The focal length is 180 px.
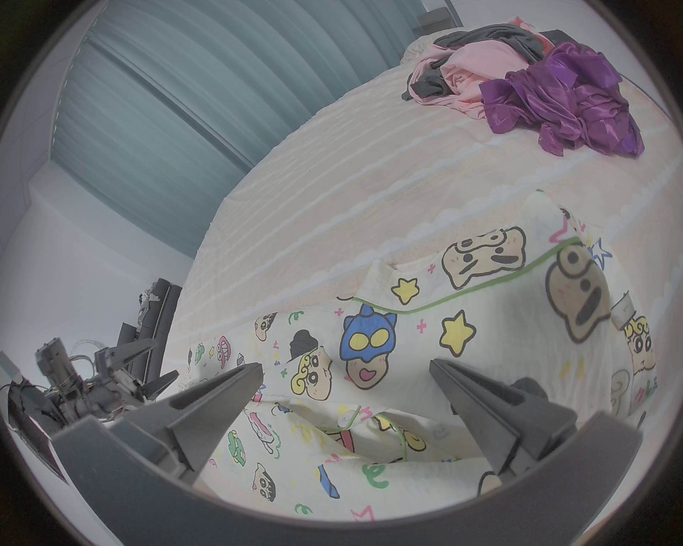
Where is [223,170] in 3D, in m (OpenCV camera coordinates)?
(-0.964, -0.844, 1.233)

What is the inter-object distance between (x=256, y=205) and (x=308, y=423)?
559 mm

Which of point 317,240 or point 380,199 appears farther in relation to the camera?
point 317,240

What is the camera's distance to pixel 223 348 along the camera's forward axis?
0.261 m

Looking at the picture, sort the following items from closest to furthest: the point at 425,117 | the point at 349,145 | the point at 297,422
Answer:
the point at 297,422, the point at 425,117, the point at 349,145

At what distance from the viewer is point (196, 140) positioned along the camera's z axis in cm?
97.9

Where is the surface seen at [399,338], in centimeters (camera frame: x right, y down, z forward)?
(3.8, 4.2, 11.2)

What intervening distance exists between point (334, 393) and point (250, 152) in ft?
5.304

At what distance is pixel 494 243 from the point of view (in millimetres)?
92

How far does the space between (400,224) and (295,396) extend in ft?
0.599

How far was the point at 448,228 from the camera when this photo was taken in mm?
143

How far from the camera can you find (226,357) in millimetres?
248

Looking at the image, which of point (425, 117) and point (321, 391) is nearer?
point (321, 391)

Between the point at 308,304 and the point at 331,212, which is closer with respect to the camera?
the point at 308,304

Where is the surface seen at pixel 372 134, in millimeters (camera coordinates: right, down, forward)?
(61, -271, 305)

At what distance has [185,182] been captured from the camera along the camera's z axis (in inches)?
47.32

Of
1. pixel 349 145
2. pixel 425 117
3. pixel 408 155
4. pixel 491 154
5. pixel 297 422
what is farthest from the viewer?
pixel 349 145

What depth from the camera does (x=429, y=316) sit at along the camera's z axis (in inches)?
4.18

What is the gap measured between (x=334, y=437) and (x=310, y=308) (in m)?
0.116

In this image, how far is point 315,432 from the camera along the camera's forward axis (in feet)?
0.334

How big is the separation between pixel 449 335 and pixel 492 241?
6.4 cm

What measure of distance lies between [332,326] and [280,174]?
543mm

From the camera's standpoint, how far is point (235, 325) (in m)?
0.275
